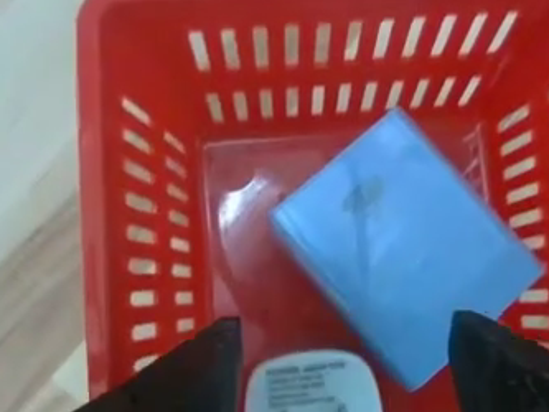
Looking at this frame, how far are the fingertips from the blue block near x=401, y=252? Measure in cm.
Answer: ~2.5cm
